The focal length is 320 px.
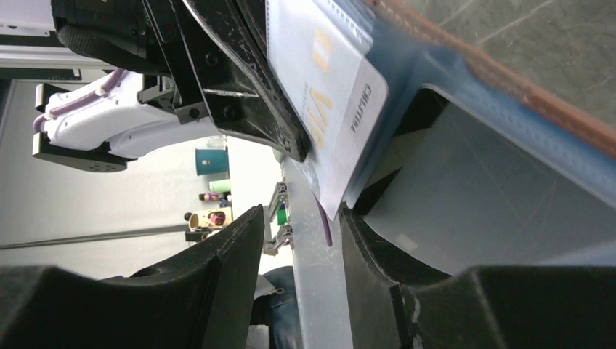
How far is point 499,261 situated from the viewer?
200 mm

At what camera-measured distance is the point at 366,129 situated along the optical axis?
3.56 inches

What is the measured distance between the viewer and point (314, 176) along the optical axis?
0.458ft

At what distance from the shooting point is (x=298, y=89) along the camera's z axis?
0.118 metres

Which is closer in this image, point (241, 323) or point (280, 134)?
point (241, 323)

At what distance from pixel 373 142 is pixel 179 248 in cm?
286.3

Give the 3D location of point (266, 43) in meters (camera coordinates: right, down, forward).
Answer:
(-0.021, -0.057, 0.139)

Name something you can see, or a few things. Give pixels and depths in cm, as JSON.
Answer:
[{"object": "pale credit card", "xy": [326, 109], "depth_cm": 10.5}]

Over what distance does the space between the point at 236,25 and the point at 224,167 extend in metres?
2.761

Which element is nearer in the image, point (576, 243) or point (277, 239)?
point (576, 243)

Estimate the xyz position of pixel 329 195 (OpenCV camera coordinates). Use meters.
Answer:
(0.007, 0.010, 0.134)

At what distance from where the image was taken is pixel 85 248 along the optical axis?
2.487 m

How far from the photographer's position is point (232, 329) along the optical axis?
3.52 inches

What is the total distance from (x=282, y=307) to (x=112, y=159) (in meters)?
0.783

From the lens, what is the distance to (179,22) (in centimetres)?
15.7

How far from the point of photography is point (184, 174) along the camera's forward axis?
2.790 metres

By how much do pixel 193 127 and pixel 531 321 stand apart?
1.368 feet

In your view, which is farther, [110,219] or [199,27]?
[110,219]
